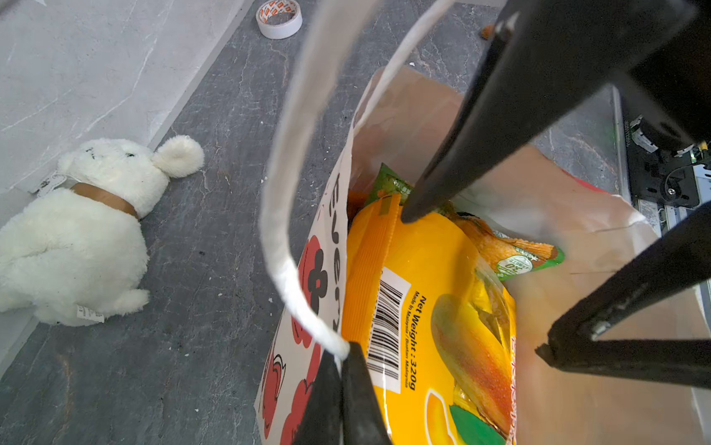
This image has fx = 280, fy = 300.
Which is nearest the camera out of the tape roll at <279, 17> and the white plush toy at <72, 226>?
white plush toy

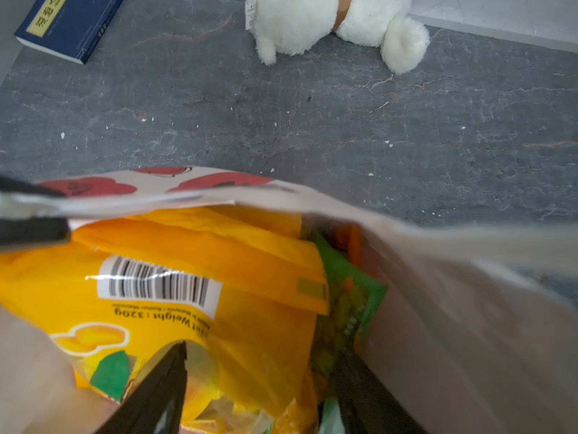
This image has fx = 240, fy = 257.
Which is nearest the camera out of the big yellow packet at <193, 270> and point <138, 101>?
big yellow packet at <193, 270>

